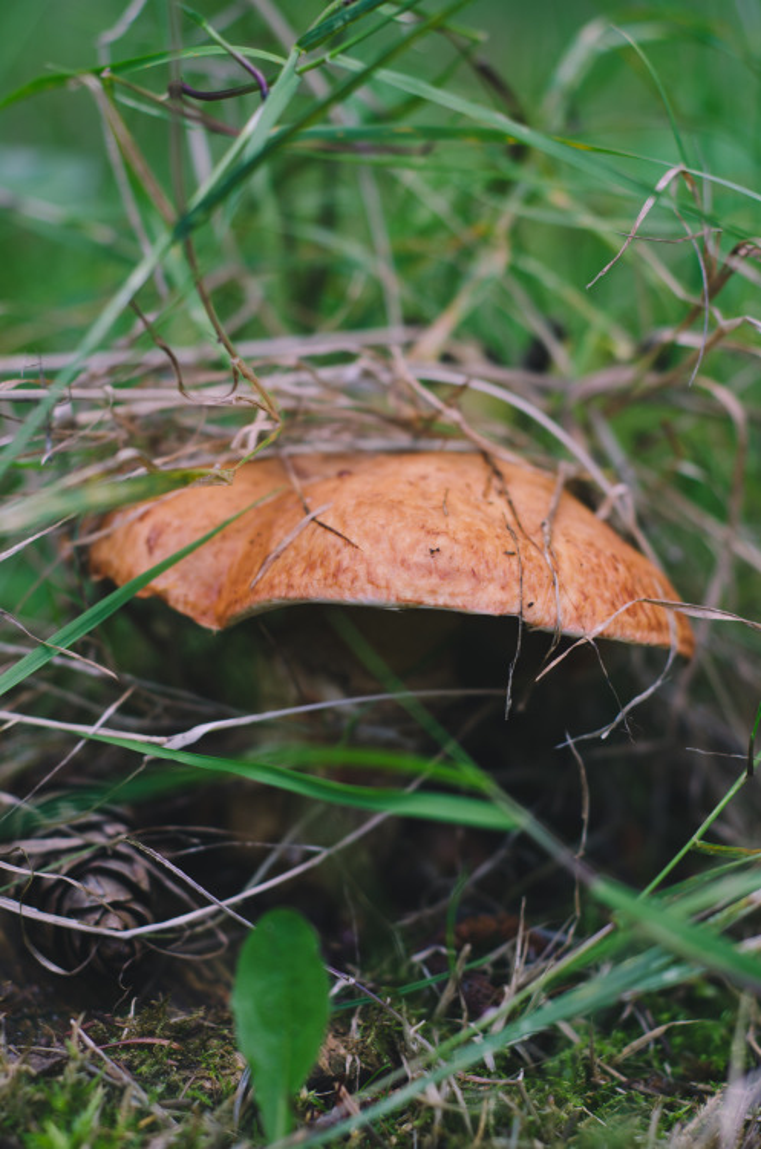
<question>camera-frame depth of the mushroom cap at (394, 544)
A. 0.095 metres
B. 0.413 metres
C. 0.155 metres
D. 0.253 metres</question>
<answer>C. 0.155 metres</answer>
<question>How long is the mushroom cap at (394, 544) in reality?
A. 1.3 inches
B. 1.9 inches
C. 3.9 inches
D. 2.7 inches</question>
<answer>C. 3.9 inches</answer>
